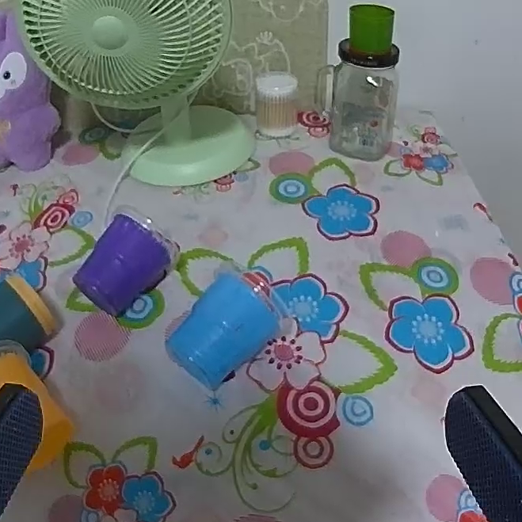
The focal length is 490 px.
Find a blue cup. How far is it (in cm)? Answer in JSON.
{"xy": [222, 332], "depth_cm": 35.4}
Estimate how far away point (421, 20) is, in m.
0.60
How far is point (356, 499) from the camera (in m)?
0.30
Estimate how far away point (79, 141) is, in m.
0.67
